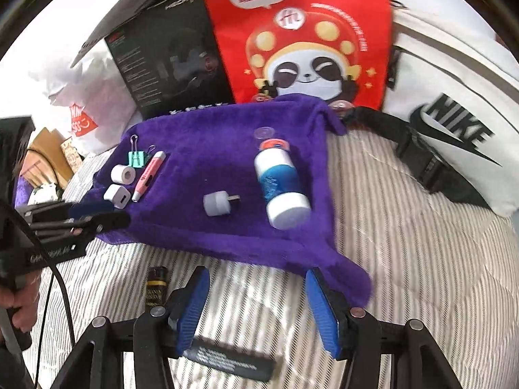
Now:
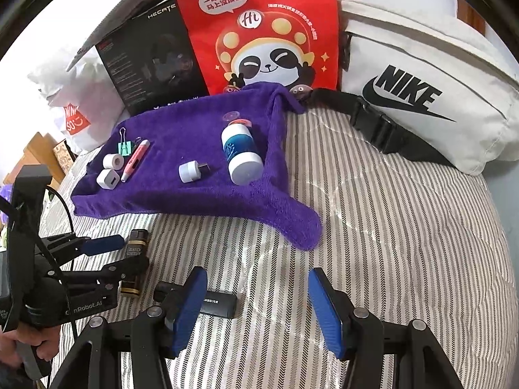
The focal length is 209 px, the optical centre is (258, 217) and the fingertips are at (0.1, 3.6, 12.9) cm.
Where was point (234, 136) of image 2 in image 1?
[275, 167]
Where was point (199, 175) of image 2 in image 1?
[229, 209]
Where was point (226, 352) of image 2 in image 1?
out of view
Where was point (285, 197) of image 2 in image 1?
[334, 254]
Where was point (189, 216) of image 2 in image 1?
[217, 259]
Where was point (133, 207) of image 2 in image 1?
[148, 238]
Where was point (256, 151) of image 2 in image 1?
[302, 189]
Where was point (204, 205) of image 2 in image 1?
[236, 251]
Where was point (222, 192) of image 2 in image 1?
[260, 240]
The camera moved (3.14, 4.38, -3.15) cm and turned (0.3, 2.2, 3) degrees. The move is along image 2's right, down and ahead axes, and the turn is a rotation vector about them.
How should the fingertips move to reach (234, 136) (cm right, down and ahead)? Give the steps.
Same point in image 1: (275, 167)
Lens distortion: too large to triangulate
Depth by eye ≈ 21.8 cm
Right of the camera ≈ -2.6 cm
Down from the camera ≈ -9.0 cm
From the fingertips = (right, down, depth) - fingertips = (-2.6, -9.0, 21.8) - (0.1, 3.6, 12.9) = (-2.7, -12.6, 8.9) cm
Is that point where the fingertips would close? no
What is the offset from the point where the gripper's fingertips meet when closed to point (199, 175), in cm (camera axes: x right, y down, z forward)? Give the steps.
Same point in image 1: (229, 209)
Lens distortion: small
Corrected for the turn = (229, 209) rotated by (-0.3, -2.2, -3) degrees = (220, 212)
Parallax in y = 212 - 175 = 37 px
Pixels from centre = 212 - 217 = -5 px
Depth = (focal length · move down - pixels from centre · move ahead) / parallax = (209 · 4.38 - (-5) · (-3.15)) / 37 = (915.42 - 15.75) / 37 = 899.67 / 37 = 24.3 cm
Right of the camera ≈ -7.1 cm
Down from the camera ≈ -5.1 cm
From the fingertips = (right, down, depth) - fingertips = (-7.1, -5.1, 24.3) - (0.1, 3.6, 12.9) = (-7.2, -8.7, 11.4) cm
Is that point where the fingertips would close? no
